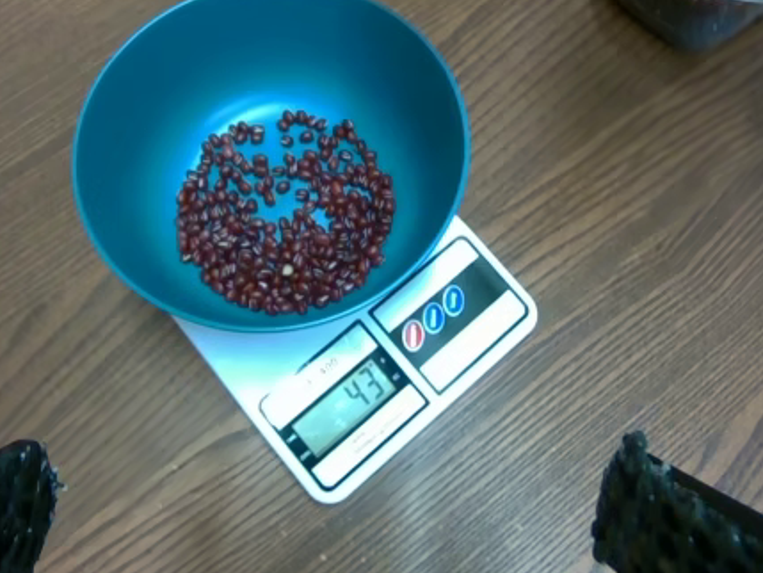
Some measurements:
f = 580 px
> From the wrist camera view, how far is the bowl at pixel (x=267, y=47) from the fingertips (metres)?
0.252
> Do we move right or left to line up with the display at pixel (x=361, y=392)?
right
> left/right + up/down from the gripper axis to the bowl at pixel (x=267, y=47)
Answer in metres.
0.035 to the left, 0.045 up
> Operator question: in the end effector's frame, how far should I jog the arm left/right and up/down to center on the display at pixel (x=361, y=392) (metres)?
0.014 to the right, 0.112 down
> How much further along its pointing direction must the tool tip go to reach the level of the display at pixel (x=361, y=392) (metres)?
0.165
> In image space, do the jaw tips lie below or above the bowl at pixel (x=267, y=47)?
below
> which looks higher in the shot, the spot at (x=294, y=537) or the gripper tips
the gripper tips
